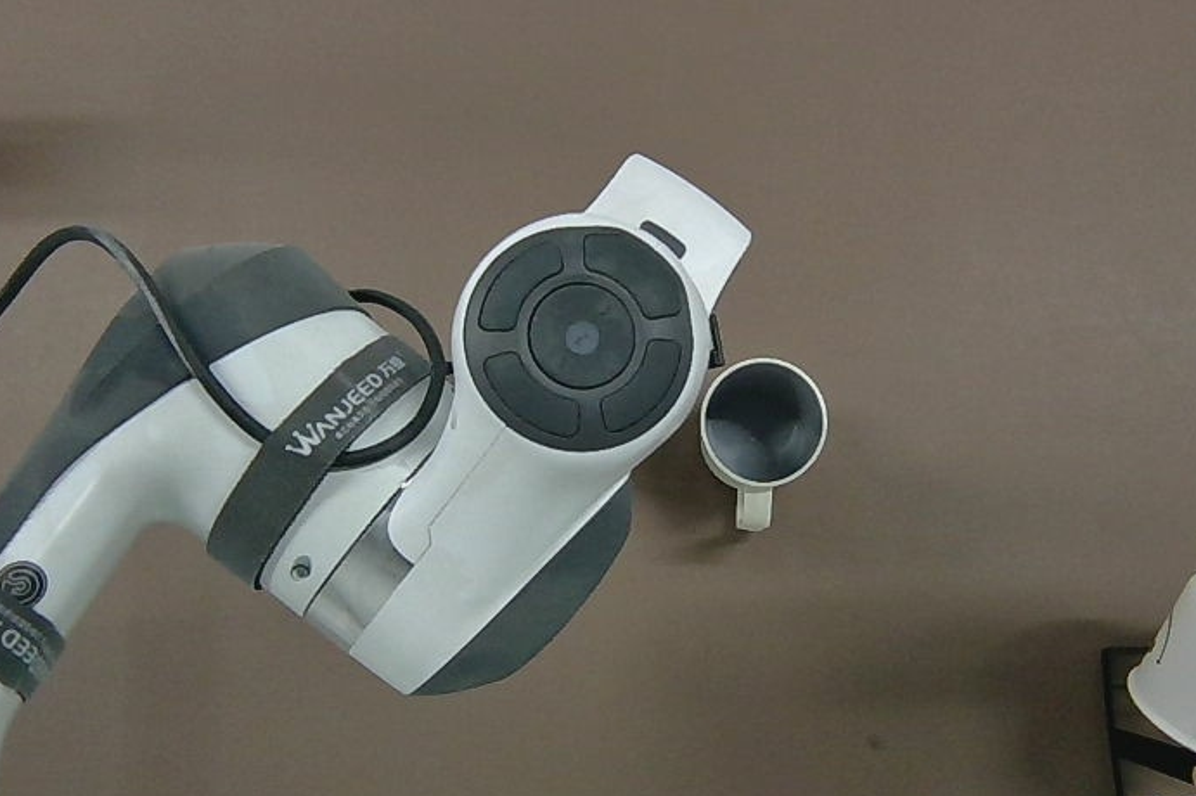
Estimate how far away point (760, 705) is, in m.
0.84
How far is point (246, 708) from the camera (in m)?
0.84
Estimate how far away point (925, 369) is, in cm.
86.6
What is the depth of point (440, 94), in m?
0.89
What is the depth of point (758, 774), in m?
0.83
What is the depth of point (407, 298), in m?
0.88
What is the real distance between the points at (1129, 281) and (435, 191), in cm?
51.7
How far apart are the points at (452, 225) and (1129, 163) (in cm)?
50.4
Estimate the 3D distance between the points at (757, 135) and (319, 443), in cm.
58.7
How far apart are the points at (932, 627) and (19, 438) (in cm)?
66.6
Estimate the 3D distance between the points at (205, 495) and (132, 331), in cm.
5.6
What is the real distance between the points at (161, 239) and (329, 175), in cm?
13.2
